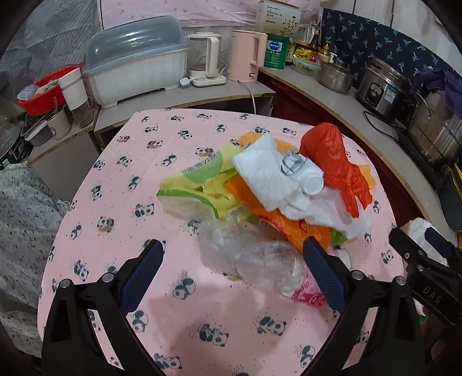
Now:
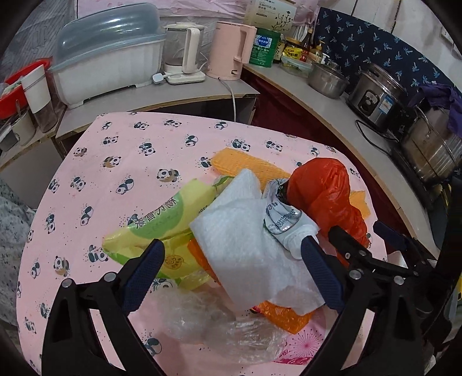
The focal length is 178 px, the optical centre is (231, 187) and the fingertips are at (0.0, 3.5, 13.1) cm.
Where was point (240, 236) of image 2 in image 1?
[265, 162]
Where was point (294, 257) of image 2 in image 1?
[306, 192]
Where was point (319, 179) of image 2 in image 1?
[318, 135]
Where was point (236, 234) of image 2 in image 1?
[262, 161]
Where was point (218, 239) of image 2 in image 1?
[250, 164]
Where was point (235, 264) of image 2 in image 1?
[262, 176]
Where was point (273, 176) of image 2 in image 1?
[288, 148]
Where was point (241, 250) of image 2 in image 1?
[266, 168]
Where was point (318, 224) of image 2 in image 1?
[322, 168]
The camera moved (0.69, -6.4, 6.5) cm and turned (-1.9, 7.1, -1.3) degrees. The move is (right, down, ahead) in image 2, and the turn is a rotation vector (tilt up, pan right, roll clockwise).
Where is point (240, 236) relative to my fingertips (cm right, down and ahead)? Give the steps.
Same point in image 1: (265, 162)
Lens distortion: small
With the camera's turn undone = (265, 162) rotated by (1.9, -7.1, 1.3) degrees = (243, 157)
Parallax in y = 157 - 236 = -79 px
Pixels from centre = 157 - 187 = -30 px
Depth = (focal length · move down - pixels from centre · move ahead) / parallax = (178 · (-6.4) - (-30) · 6.5) / (-79) = (-1139.2 - (-195)) / (-79) = -944.2 / (-79) = 12.0 cm
Right of the camera = (x - centre x) · depth / focal length = (240 - 231) · 12.0 / 178 = 0.6 cm
Down from the camera = (y - centre y) · depth / focal length = (236 - 187) · 12.0 / 178 = 3.3 cm
From the fingertips = (right, down, depth) - fingertips = (0.6, 3.3, 12.0) - (0.0, 3.5, 13.1) = (0.6, -0.2, -1.1) cm
Between the fingers? yes
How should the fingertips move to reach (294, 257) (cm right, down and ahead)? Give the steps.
Same point in image 1: (306, 192)
Lens distortion: too large to triangulate
Estimated depth ≈ 14.4 cm
Right of the camera ≈ 5.7 cm
Down from the camera ≈ 6.3 cm
From the fingertips = (right, down, depth) - fingertips = (5.7, 6.3, 14.4) - (0.0, 3.5, 13.1) = (5.7, 2.8, 1.3) cm
Between the fingers? no
